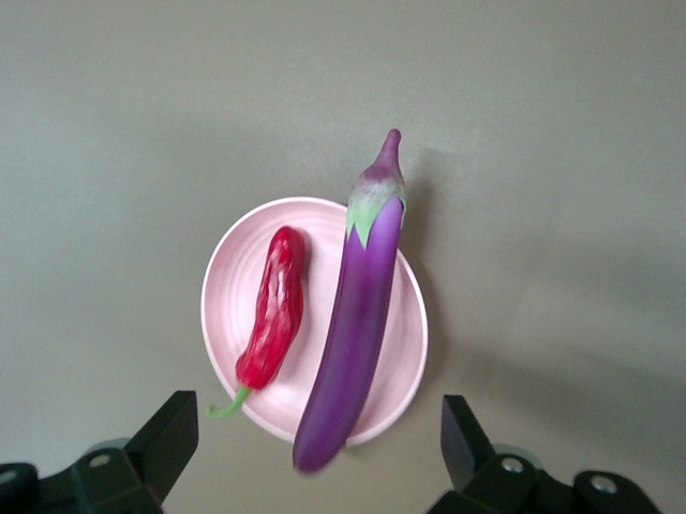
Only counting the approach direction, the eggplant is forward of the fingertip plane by 4 in.
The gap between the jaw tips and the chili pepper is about 7 in.
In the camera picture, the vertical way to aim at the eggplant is up.
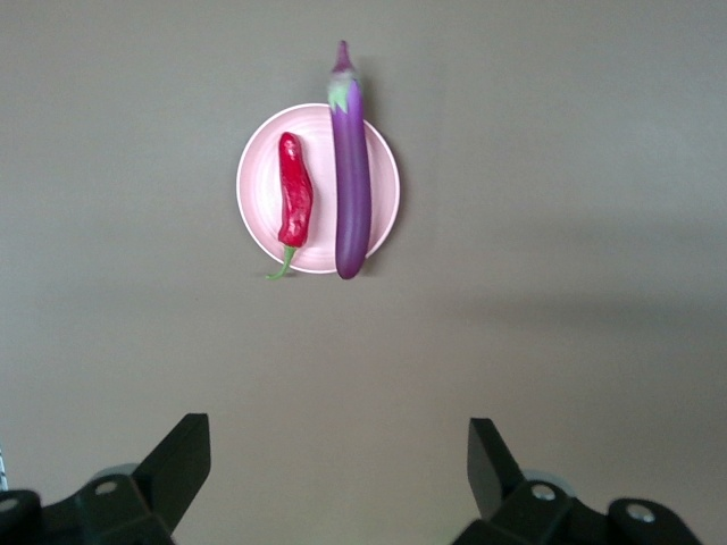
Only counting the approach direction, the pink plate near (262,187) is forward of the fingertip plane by 16 in.
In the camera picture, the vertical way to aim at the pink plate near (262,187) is up.
